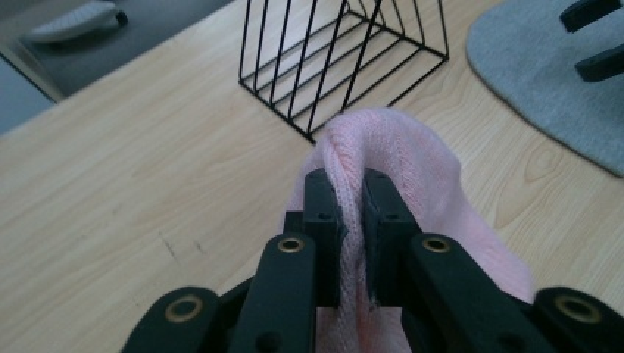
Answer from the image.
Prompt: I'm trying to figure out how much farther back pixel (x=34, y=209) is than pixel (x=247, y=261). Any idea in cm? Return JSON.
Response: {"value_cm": 5.3}

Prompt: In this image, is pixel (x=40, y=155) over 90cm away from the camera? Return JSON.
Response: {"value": false}

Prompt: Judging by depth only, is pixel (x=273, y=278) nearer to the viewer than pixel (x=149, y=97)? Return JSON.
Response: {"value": true}

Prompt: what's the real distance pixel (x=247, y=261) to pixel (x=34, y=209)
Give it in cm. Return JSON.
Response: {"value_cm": 23.3}

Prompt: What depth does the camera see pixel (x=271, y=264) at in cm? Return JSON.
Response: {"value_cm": 6.5}

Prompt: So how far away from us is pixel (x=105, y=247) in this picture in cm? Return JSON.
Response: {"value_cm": 28.4}

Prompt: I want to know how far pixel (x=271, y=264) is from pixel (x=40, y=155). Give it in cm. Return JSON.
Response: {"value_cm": 41.8}

